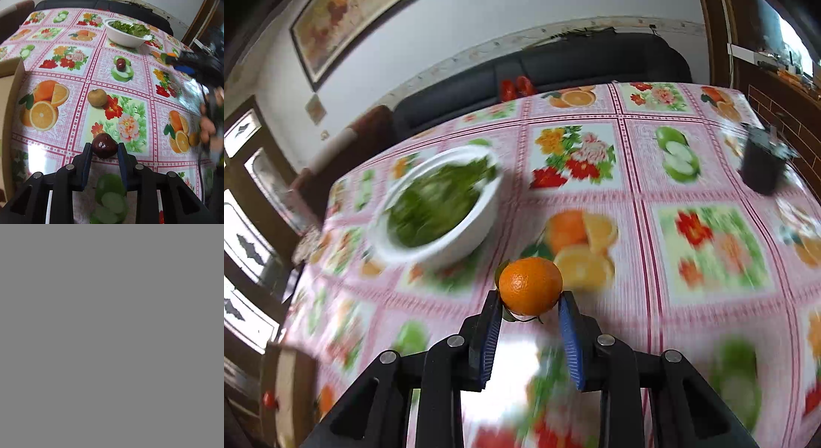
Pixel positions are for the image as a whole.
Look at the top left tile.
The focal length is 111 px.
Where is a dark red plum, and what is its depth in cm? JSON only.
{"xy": [103, 146], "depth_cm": 11.1}
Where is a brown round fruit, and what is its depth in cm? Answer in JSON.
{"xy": [97, 97], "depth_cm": 14.6}
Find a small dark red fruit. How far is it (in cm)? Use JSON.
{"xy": [120, 65], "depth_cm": 20.2}
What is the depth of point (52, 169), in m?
0.114
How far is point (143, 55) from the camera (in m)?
0.263
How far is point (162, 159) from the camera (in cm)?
14.7
